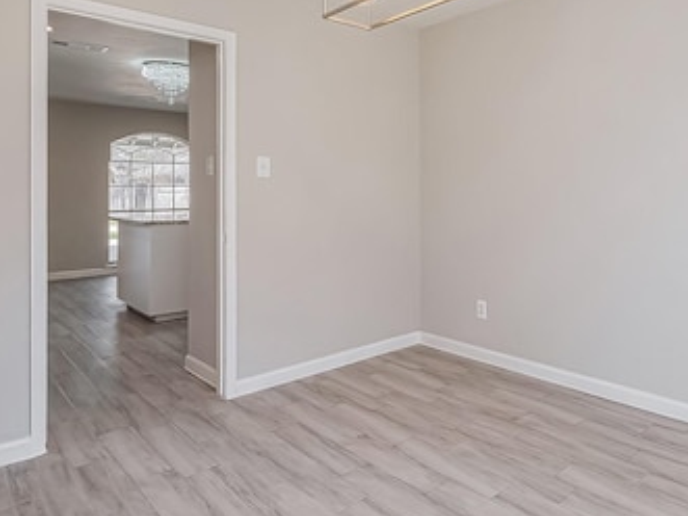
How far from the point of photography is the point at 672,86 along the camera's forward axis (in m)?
2.53

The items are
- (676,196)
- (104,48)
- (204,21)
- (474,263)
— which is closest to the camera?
(676,196)

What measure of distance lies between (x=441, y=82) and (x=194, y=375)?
2684mm

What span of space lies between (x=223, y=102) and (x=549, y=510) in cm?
272

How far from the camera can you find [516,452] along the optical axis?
2610 mm

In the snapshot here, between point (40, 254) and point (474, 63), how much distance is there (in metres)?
2.79

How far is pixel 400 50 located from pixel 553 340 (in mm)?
2415

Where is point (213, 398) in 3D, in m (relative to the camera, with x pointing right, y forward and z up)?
(-0.72, 3.62, -0.80)

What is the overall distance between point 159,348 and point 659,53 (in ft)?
13.7

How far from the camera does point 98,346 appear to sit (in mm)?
4947

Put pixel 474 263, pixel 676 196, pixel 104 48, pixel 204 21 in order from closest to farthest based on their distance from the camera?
pixel 676 196
pixel 204 21
pixel 474 263
pixel 104 48

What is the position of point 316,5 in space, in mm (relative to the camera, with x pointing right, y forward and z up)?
(-166, 3577, 1699)

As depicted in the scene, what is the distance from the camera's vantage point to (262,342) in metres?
3.67

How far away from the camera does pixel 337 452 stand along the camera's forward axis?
280cm

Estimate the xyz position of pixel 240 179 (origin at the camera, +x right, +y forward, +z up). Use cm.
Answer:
(-59, 346, 49)

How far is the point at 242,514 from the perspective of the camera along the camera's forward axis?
2.38 m

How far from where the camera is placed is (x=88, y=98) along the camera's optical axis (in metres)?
8.64

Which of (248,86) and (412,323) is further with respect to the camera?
(412,323)

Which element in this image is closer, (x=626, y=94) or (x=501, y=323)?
(x=626, y=94)

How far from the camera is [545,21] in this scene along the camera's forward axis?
315cm

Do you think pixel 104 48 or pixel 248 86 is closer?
pixel 248 86

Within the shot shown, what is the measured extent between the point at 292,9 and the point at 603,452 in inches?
123

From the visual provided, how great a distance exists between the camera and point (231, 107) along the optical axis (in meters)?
3.37
